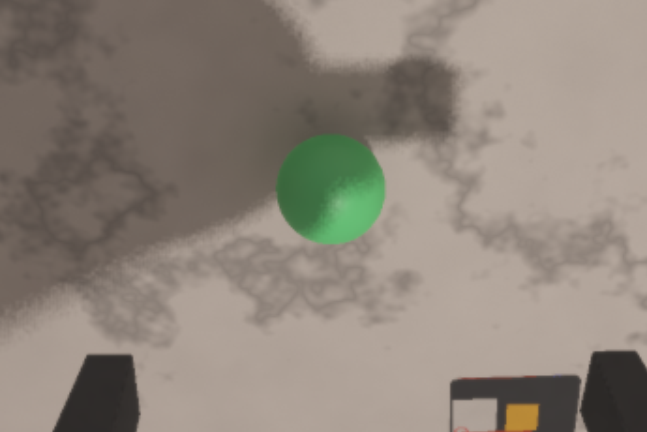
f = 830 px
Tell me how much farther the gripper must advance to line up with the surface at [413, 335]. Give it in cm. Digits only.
14.4
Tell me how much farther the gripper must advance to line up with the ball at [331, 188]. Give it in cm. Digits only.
10.8
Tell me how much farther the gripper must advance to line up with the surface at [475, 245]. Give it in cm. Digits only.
14.1
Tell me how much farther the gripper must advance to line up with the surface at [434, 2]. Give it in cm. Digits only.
13.8
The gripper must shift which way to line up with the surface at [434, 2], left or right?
right
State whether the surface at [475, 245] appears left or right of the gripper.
right
